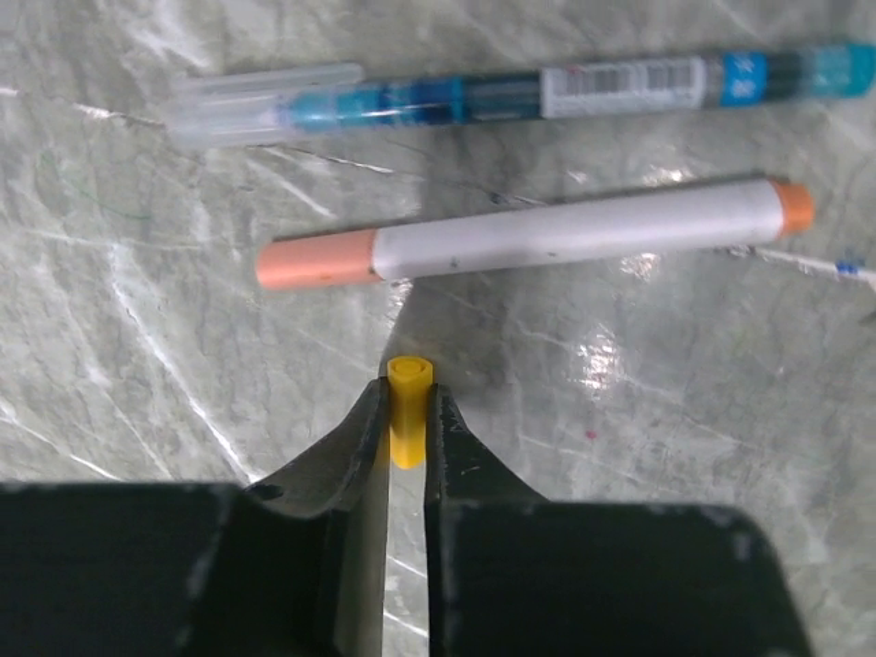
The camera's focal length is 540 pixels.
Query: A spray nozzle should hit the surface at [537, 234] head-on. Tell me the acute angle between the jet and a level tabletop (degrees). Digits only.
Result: 58
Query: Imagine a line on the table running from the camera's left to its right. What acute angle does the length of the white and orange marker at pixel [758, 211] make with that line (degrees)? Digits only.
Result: 10
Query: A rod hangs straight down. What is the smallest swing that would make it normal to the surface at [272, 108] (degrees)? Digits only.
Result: 26
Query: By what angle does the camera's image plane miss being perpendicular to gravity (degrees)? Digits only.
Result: 28
